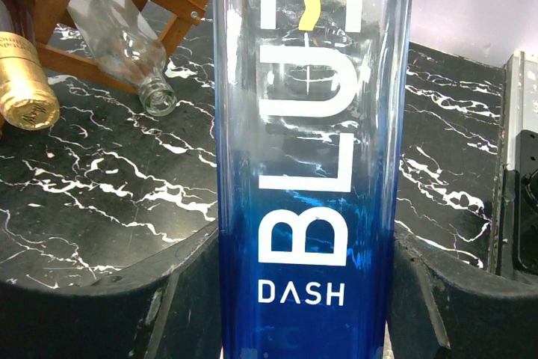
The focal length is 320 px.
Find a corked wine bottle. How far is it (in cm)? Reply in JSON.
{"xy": [29, 105], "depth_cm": 19.1}
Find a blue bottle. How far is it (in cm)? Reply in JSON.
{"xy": [311, 63], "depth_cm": 9.4}
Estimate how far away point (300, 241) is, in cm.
10.2
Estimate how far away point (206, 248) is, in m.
0.106
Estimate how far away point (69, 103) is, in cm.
36.7
